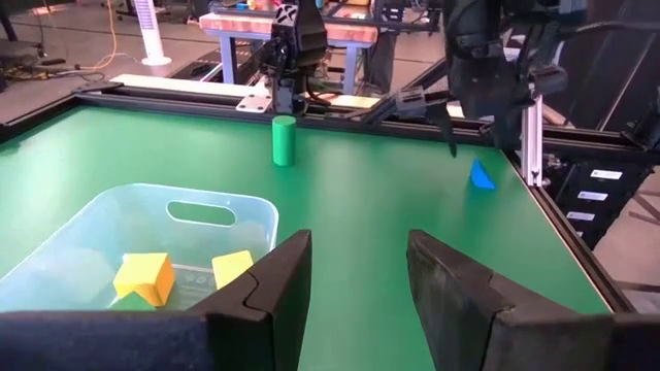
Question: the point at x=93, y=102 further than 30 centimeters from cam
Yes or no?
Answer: Yes

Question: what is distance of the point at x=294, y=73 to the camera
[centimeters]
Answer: 51.9

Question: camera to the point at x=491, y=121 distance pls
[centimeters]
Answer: 57.4

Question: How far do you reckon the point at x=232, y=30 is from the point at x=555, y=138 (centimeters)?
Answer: 137.8

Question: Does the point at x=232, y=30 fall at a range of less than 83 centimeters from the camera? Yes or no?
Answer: No

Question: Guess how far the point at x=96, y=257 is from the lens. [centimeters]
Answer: 24.8

